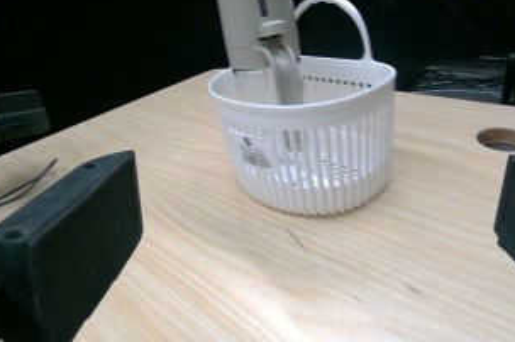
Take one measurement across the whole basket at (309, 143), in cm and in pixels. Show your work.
Physical size ≈ 15.1 cm
Edges: (233, 164), (390, 67)
Size in the image = √((390 - 233)² + (164 - 67)²) = 185 px
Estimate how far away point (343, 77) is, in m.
0.33
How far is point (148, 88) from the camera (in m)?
1.45
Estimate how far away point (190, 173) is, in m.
0.39
